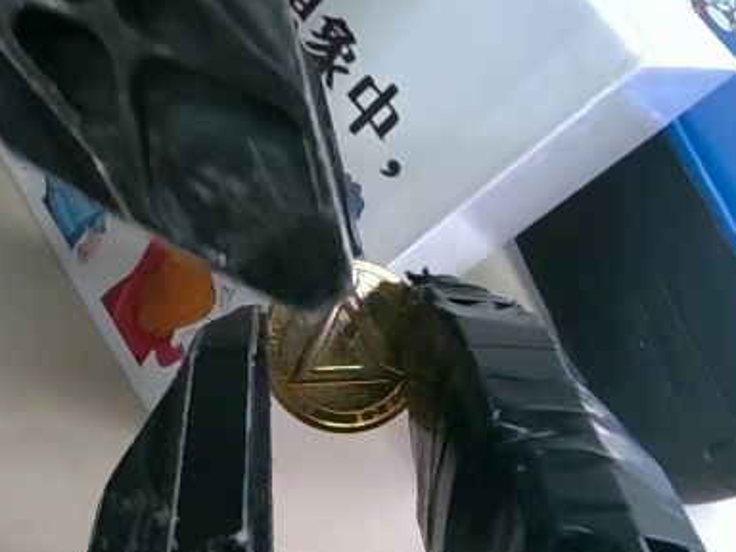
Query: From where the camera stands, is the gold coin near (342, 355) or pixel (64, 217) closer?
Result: the gold coin near (342, 355)
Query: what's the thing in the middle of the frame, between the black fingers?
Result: a gold coin
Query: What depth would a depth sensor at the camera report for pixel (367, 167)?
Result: roughly 0.144 m
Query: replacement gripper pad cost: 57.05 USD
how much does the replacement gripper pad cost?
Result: The replacement gripper pad costs 57.05 USD.
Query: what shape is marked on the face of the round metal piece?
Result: It has a raised triangle on it.
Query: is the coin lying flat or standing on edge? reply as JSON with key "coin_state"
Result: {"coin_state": "lying flat"}
